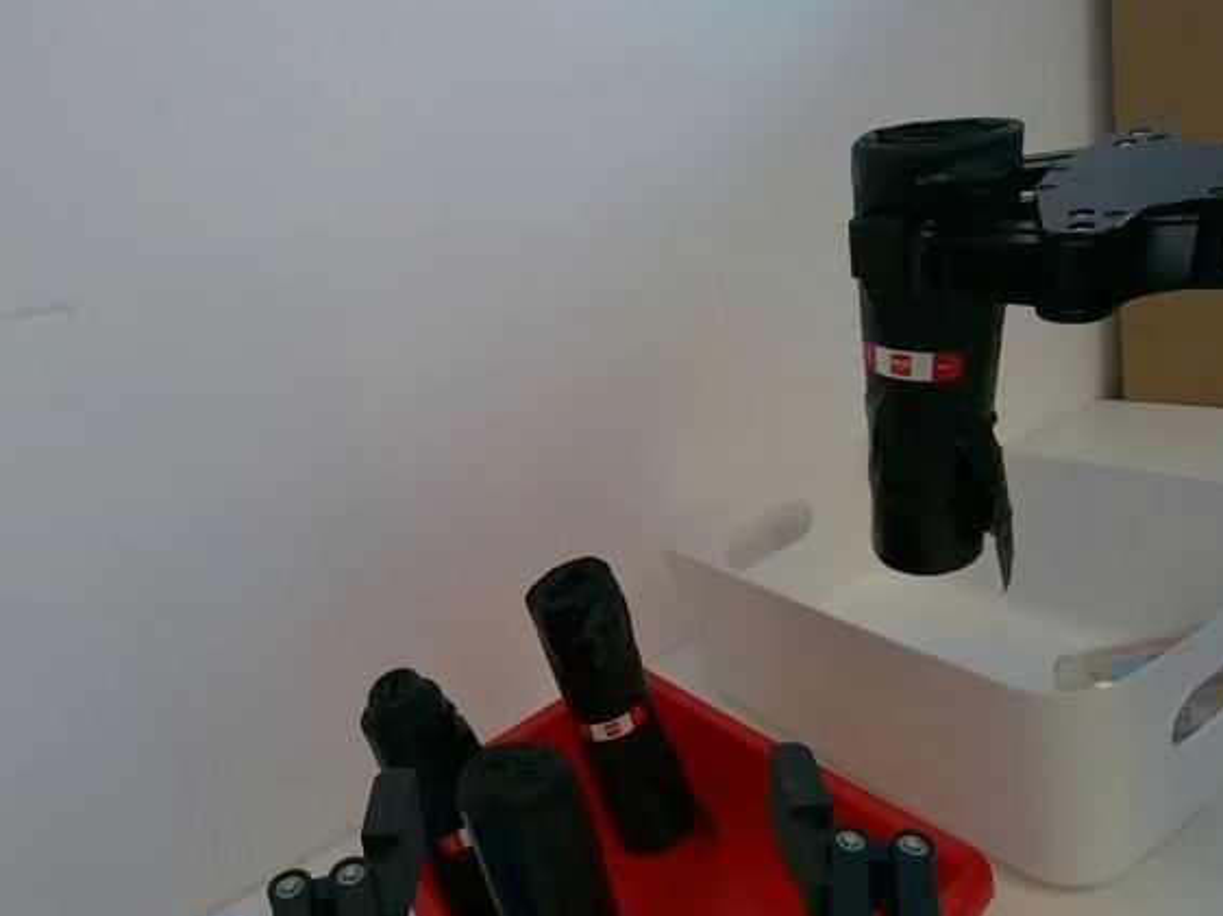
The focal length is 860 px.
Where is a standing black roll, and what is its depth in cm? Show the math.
Position in the image: (538, 851)
Edges: (483, 876), (597, 839)
Size in the image = √((597 - 483)² + (876 - 839)²) = 120 px
Physical size ≈ 4.0 cm
Depth = focal length · physical size / size in the image = 860 · 4.0 / 120 = 28.7 cm
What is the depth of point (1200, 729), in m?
0.342
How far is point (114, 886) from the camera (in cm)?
47.5
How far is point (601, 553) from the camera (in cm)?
59.1
